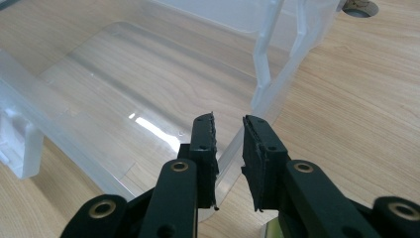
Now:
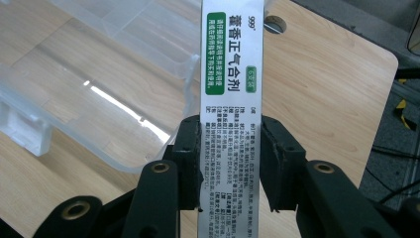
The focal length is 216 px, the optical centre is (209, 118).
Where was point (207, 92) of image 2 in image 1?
moved
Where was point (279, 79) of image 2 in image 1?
[386, 72]
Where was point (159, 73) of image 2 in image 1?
[206, 73]
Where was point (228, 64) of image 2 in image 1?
out of view
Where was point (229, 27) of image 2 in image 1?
out of view
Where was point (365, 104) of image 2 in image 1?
out of view
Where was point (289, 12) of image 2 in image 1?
out of view
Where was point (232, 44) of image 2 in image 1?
out of view
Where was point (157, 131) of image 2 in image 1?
hidden
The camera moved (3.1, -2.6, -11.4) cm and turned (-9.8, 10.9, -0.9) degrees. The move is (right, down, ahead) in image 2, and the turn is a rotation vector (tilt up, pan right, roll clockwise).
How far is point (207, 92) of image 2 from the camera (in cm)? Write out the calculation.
Same point in image 1: it moved, so can't triangulate
Estimated depth ≈ 9.7 cm
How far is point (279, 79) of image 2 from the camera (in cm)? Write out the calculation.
Same point in image 1: (386, 72)
Lens distortion: small
Without the rotation = (386, 72) rotated by (9.8, -10.9, 0.9) degrees = (333, 42)
Disparity in x = 333 − 279 = 54 px
Pixels from centre = 333 − 209 = 124 px
Depth = (focal length × move right − pixels from centre × move ahead) / disparity = (216 × 3.1 − 124 × (-11.4)) / 54 = (669.6 − (-1413.6)) / 54 = 2083.2 / 54 = 38.6 cm
